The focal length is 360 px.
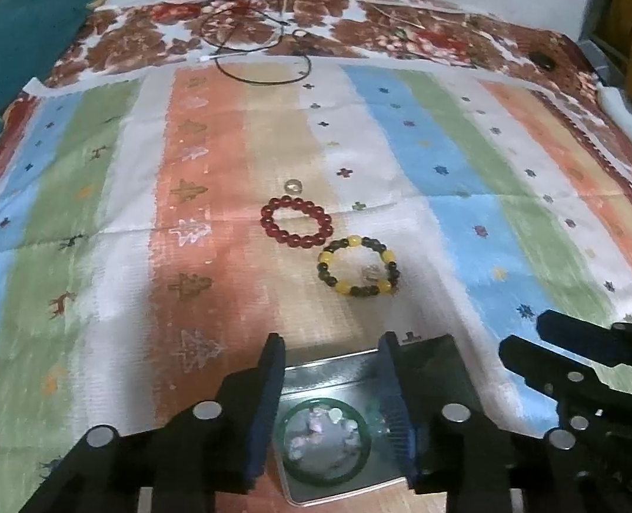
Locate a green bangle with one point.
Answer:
(322, 436)

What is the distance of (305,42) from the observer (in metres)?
0.701

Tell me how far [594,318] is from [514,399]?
0.596ft

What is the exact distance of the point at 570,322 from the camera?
0.153 metres

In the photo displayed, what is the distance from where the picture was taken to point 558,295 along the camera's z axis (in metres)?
0.362

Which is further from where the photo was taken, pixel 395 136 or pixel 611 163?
pixel 611 163

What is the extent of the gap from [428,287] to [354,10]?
31.63 inches

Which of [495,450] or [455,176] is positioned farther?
[455,176]

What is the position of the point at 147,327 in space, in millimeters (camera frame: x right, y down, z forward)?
(-147, 62, 289)

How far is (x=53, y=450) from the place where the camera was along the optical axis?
20.5 cm

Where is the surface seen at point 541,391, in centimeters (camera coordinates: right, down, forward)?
(9.4, 5.7, 12.2)

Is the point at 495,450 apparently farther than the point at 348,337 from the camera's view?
No

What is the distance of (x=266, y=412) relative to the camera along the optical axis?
89 millimetres

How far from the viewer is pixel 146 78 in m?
0.560

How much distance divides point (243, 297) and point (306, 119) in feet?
1.018

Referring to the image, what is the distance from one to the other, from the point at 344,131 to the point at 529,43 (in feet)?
2.910

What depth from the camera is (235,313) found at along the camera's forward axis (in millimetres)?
311

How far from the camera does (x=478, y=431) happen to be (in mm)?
70
